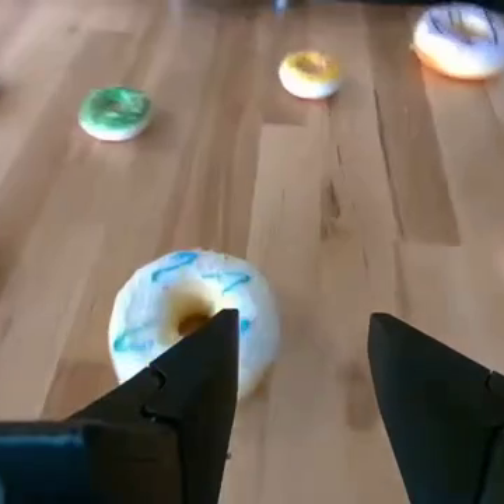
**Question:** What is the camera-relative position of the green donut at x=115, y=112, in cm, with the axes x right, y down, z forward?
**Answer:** (-11.3, -10.4, 32.7)

